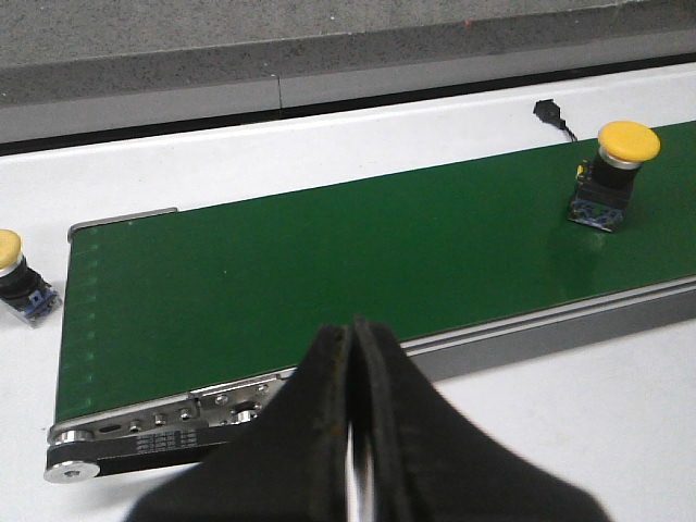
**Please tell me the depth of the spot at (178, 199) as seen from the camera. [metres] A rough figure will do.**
0.51 metres

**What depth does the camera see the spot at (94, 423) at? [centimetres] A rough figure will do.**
30 centimetres

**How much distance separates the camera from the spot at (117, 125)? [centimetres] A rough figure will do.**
56 centimetres

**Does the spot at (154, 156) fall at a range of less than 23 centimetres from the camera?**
no

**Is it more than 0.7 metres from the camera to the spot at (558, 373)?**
no

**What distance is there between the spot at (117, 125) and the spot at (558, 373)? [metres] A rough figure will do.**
0.48 metres

